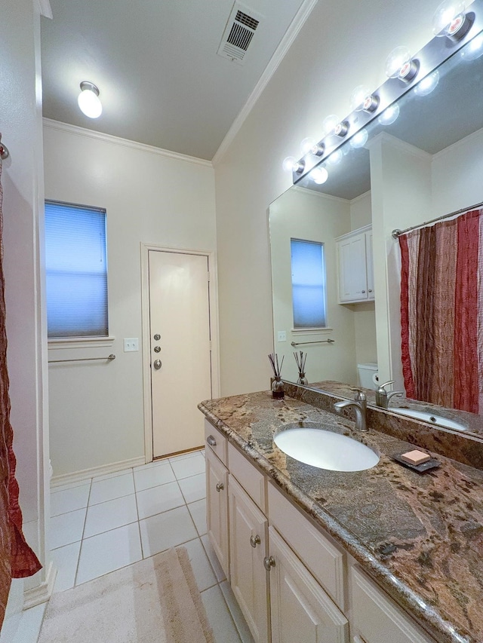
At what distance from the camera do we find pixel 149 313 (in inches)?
99.3

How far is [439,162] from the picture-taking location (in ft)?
2.86

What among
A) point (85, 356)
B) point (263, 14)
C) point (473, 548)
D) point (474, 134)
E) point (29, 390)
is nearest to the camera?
point (473, 548)

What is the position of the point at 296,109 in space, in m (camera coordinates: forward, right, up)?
(1.60, 0.33, 1.30)

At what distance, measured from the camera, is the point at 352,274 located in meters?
1.25

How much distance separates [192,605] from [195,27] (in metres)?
3.03

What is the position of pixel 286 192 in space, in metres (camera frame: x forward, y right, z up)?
(1.69, 0.29, 0.83)

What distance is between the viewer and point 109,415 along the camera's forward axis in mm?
2348

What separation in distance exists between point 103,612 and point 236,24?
122 inches

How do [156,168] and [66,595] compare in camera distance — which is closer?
[66,595]

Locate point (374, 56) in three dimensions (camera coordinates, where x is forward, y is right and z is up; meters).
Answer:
(1.13, 0.58, 1.14)

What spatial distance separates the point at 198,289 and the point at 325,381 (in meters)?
1.75

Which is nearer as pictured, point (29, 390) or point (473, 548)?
point (473, 548)

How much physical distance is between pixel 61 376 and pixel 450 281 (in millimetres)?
2637

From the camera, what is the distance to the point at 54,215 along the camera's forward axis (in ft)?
7.34

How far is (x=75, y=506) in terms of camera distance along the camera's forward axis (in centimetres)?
190

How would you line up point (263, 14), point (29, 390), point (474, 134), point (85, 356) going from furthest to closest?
point (85, 356), point (263, 14), point (29, 390), point (474, 134)

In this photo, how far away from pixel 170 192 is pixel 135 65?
980mm

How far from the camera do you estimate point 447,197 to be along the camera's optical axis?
33.8 inches

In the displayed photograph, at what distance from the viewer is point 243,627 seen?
1095 mm

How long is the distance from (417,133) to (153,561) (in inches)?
91.2

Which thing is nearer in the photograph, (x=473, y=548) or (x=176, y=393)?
(x=473, y=548)

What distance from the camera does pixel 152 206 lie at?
2.56 metres
